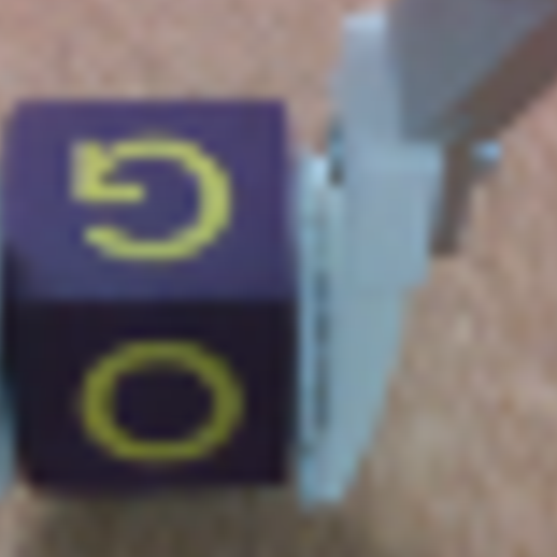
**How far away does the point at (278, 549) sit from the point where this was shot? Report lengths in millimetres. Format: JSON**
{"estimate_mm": 200}

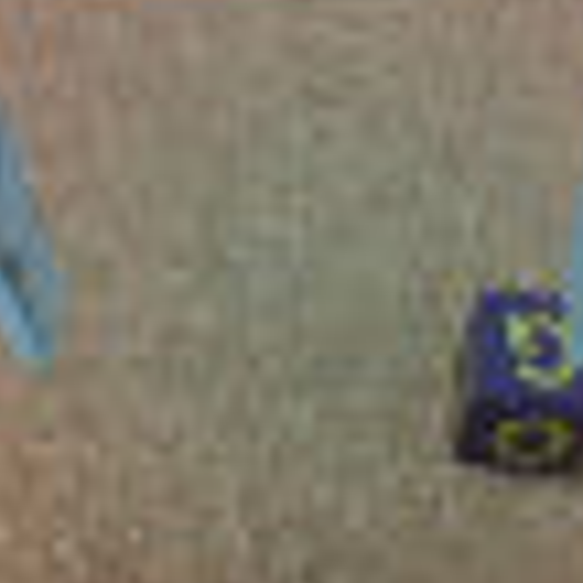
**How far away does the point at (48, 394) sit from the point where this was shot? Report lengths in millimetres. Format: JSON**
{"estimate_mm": 312}

